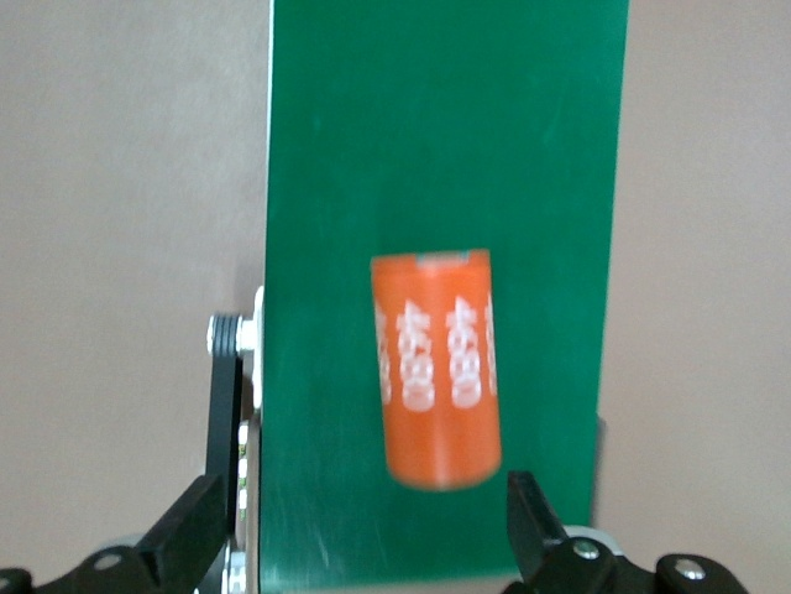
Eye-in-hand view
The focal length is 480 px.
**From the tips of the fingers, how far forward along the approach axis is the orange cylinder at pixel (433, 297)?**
0.014 m

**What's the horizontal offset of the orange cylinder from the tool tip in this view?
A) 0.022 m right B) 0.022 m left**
A) 0.022 m right

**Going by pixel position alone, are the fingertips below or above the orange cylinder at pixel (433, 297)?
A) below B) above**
A) below

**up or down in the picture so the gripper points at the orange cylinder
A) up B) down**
A) up

